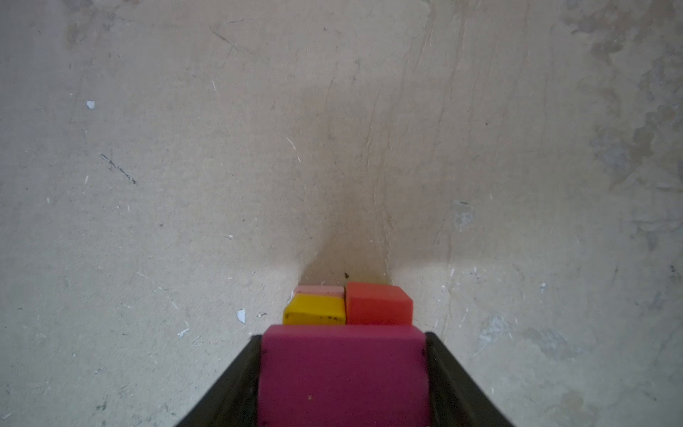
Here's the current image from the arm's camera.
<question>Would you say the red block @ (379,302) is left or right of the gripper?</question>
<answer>right</answer>
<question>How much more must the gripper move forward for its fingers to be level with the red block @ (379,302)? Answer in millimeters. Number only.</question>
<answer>17</answer>
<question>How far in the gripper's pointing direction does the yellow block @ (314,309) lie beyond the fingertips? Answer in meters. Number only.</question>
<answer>0.020</answer>
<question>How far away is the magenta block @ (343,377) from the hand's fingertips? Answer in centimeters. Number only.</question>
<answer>0.9</answer>
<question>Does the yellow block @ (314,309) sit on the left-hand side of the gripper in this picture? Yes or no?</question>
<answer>Yes.</answer>
